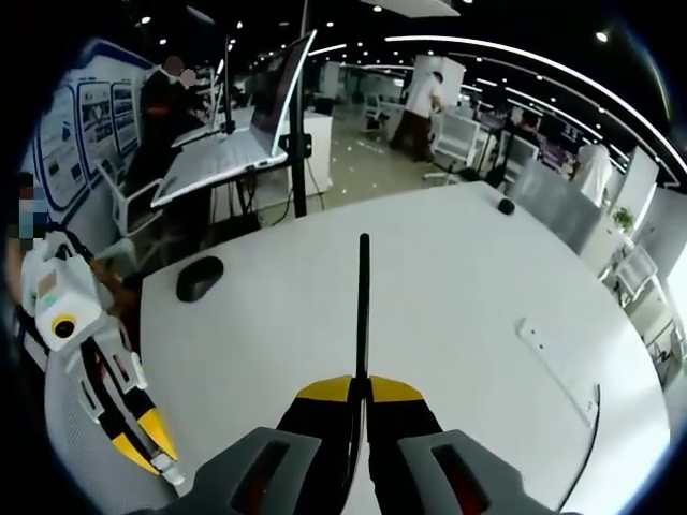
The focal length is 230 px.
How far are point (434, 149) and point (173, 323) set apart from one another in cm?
265.0

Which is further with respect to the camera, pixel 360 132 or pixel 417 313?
pixel 360 132

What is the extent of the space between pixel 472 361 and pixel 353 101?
5.41 m

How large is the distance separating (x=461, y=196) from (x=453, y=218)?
0.17 m

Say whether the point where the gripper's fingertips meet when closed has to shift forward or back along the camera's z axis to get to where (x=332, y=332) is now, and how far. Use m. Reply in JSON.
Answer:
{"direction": "forward", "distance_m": 0.170}

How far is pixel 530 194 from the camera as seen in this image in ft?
2.33

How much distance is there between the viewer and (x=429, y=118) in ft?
8.40

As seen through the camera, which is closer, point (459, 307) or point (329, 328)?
point (329, 328)

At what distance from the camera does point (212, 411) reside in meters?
0.19

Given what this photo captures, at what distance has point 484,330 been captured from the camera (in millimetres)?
312

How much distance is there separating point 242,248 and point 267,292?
12.5cm

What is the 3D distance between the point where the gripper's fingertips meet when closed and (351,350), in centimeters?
16.1

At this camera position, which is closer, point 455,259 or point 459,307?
point 459,307

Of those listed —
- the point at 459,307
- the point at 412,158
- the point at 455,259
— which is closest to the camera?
the point at 459,307

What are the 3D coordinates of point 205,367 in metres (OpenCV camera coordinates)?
(-0.194, 0.133, 0.231)

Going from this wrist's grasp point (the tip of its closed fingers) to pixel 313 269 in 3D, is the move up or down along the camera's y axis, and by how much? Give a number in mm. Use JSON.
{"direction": "up", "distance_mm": 56}

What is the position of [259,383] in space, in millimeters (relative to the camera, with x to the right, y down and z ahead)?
(-114, 142, 232)

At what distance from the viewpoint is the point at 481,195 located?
696 millimetres

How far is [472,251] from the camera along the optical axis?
45.3 centimetres

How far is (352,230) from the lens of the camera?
1.503 feet

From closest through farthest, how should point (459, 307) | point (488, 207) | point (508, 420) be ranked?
point (508, 420), point (459, 307), point (488, 207)

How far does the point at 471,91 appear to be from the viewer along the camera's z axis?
9.906ft

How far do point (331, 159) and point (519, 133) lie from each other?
7.493 ft

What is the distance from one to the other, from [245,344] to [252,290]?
9.4 cm

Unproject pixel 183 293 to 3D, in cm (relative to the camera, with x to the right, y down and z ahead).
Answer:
(-26.9, 4.3, 28.4)

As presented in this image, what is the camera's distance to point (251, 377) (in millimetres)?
236

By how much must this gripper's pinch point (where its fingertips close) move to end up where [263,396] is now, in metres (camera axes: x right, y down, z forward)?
(-0.110, 0.092, 0.096)
